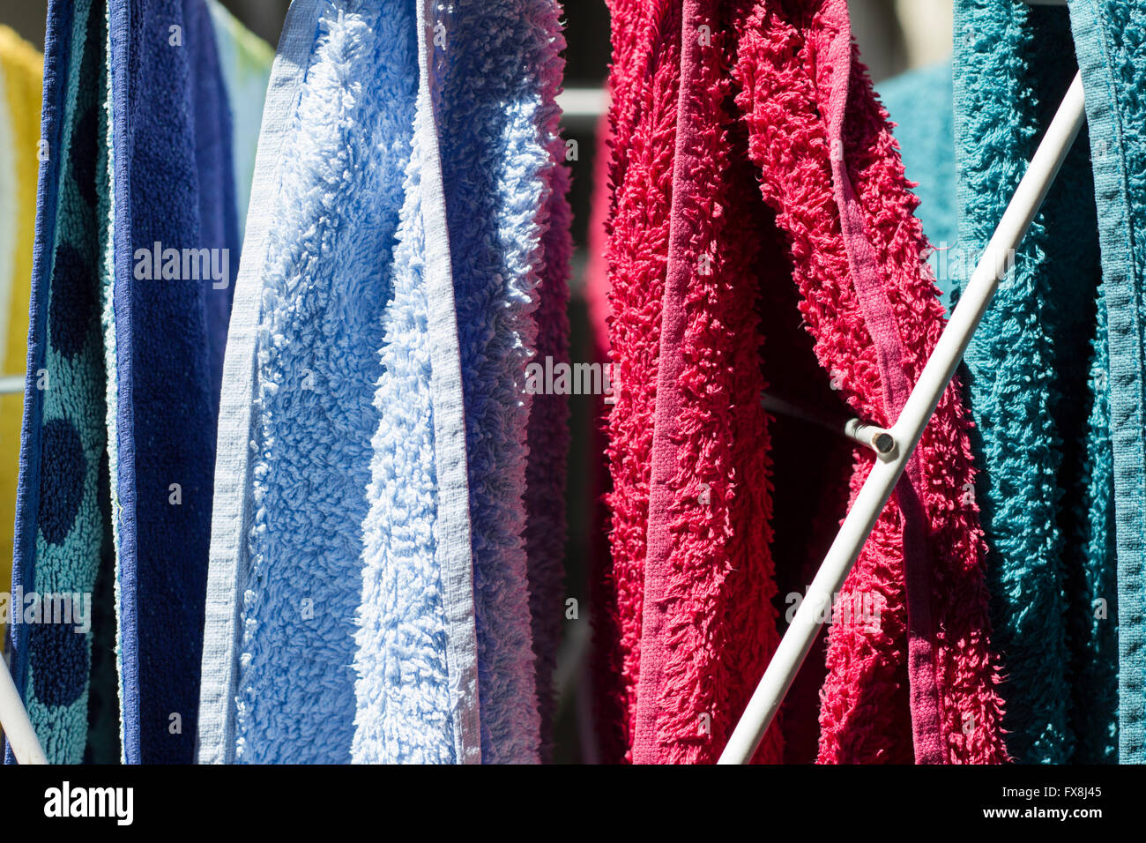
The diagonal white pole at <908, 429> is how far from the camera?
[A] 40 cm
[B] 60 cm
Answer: [A] 40 cm
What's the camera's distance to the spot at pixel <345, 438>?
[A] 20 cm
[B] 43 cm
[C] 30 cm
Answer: [B] 43 cm
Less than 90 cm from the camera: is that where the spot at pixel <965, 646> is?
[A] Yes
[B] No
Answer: [A] Yes
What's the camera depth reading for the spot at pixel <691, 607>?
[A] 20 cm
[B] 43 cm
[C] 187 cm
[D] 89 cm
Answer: [B] 43 cm
